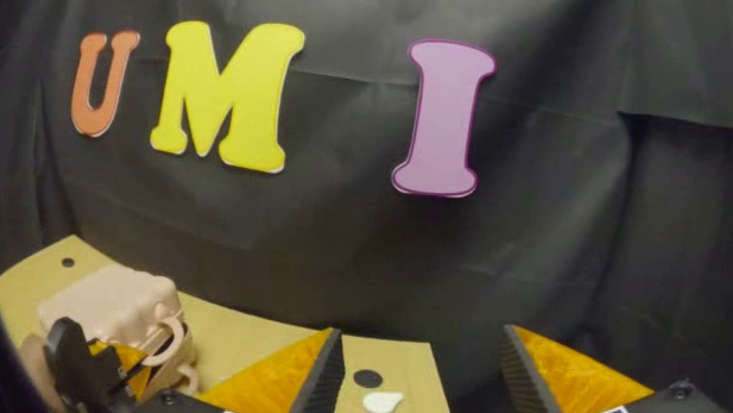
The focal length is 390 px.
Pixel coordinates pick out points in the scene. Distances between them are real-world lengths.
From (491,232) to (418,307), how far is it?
9.53 inches

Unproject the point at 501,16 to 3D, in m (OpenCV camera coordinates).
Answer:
(0.256, -0.428, 0.653)

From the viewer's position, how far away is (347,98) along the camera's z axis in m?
0.714

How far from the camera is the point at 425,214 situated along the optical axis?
0.760 metres

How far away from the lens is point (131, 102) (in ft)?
2.429

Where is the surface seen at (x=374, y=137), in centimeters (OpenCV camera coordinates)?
(1.5, -14.6, 71.7)

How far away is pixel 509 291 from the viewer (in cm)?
79.4

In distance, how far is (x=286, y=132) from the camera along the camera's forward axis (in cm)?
73.7

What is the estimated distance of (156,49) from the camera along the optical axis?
70.8 cm

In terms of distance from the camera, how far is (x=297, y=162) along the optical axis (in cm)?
74.9

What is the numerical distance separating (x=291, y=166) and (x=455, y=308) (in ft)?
1.595

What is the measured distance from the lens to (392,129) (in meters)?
0.712

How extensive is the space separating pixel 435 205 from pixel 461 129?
17.6cm

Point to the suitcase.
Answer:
(119, 308)

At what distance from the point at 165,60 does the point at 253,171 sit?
355 mm
